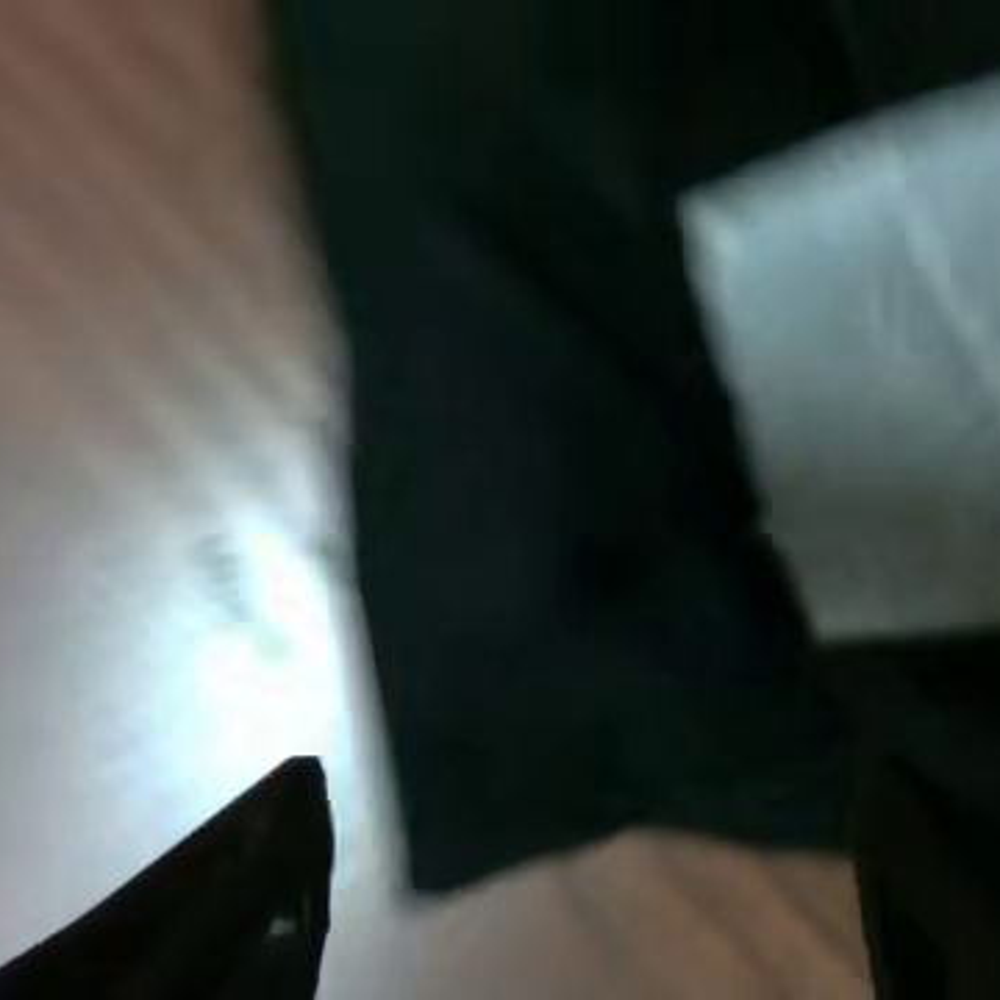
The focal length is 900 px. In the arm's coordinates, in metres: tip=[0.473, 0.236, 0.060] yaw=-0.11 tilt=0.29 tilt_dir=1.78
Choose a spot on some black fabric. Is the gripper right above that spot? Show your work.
Black fabric: at (537, 501)
Going straight down, the gripper lands at: (622, 637)
Offset right in the image ≈ -0.016 m
Offset up in the image ≈ 0.024 m
Image right, in the arm's axes = (cos(yaw), sin(yaw)) = (cos(-0.11), sin(-0.11)) = (0.994, -0.110)
Image up, in the arm's axes = (-sin(yaw), cos(yaw)) = (0.110, 0.994)
Move = offset right × image right + offset up × image up = -0.016 × (0.994, -0.110) + 0.024 × (0.110, 0.994) = (-0.013, 0.026) m
New position = tip + move = (0.473, 0.236) + (-0.013, 0.026) = (0.460, 0.262) m
Distance to move = √((-0.013)² + 0.026²) = 0.029 m
Lined up (within 0.02 m)? 0.029 ≥ 0.02, so no
